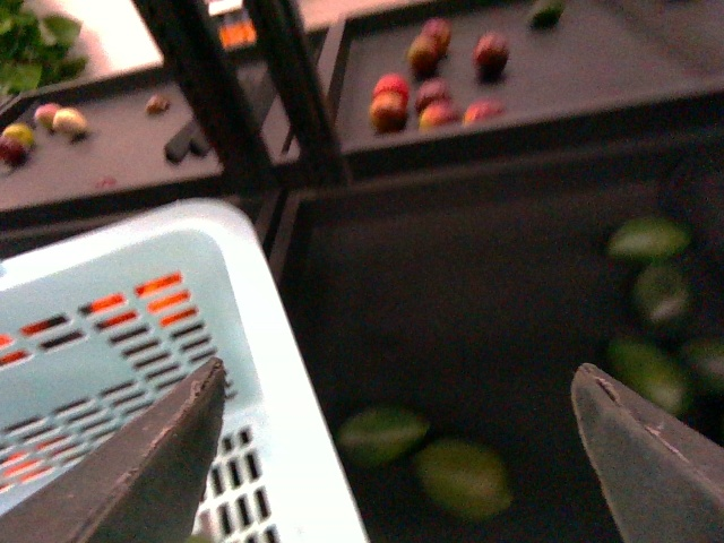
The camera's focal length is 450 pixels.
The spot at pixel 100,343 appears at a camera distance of 25.7 centimeters.
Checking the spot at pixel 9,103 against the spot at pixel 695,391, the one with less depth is the spot at pixel 695,391.
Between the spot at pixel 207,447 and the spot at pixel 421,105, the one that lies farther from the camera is the spot at pixel 421,105.
